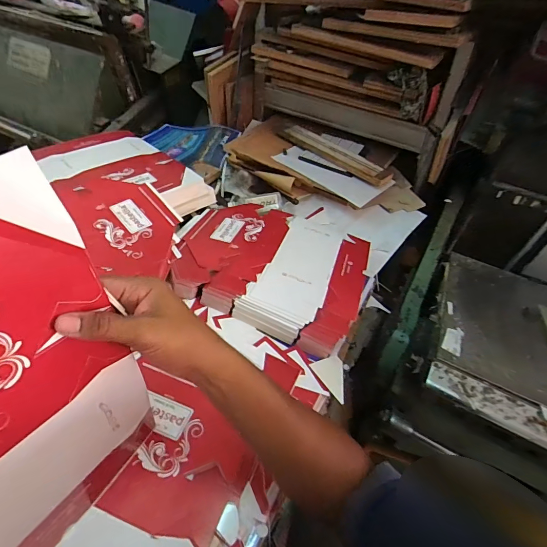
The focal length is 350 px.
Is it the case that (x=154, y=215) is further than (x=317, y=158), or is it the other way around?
(x=317, y=158)

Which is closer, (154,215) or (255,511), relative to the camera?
(255,511)

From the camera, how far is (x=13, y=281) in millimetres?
238

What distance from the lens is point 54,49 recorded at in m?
1.21

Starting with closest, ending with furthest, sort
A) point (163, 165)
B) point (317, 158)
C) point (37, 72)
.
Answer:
1. point (163, 165)
2. point (317, 158)
3. point (37, 72)

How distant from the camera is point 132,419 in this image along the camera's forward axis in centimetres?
40.5

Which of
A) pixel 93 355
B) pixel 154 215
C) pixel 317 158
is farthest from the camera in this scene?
pixel 317 158

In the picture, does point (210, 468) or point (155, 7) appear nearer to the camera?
point (210, 468)

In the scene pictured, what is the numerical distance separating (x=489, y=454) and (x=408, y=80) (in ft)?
2.75

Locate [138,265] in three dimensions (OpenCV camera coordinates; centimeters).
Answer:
(-25.4, -1.5, 66.7)

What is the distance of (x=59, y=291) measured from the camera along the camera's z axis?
0.873 feet

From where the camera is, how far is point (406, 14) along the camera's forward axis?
0.75 metres

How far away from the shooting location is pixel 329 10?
832 mm

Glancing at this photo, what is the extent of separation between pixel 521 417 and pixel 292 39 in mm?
979

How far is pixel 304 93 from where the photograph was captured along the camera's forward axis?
110.0 centimetres

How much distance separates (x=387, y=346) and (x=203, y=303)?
0.42m

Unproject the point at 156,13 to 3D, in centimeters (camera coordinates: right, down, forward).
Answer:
(-42.0, -93.0, 127.0)

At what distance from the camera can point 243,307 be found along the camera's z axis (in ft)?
2.08

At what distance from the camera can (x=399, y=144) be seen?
1036 millimetres

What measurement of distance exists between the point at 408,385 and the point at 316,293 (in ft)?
0.98

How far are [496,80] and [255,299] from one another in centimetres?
84.1

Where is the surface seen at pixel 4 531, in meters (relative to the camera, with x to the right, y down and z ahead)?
(-0.243, 0.233, 0.320)

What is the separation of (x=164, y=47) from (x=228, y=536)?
1510 mm
